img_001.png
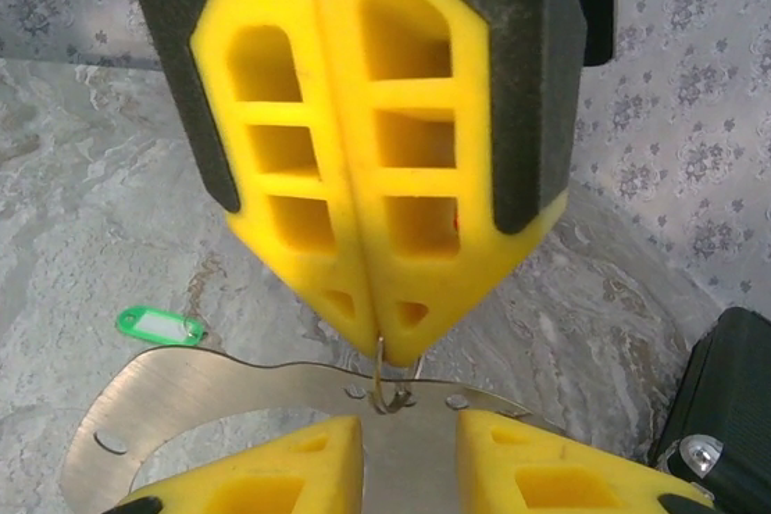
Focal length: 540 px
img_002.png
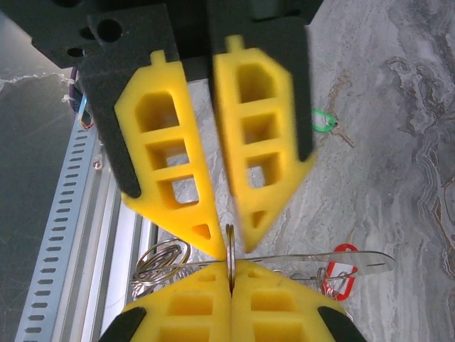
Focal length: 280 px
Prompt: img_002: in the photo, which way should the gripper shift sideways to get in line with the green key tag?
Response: Right.

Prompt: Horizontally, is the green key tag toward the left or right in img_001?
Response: Left.

